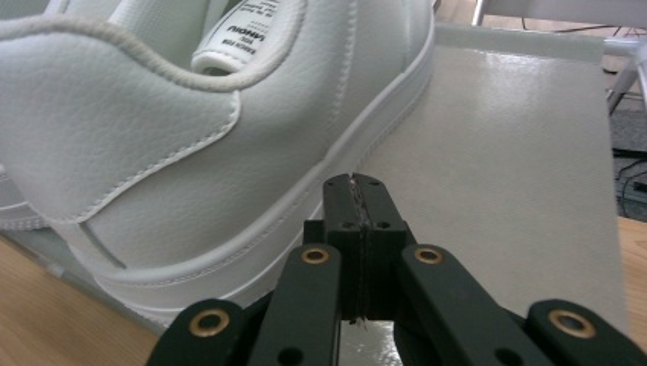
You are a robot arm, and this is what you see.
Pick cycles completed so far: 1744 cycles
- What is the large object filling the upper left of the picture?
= A white shoe
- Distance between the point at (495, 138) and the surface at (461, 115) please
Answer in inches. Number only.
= 1.0
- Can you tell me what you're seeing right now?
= My closed black gripper is next to white footwear resting on a shiny grey surface, with wood-look surfaces around it and some cables in the background at the right.
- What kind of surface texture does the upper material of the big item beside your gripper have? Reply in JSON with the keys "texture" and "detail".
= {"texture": "pebbled, leather-like grain", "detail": "stitched seams"}
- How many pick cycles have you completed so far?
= I have completed 1744 pick cycles so far.
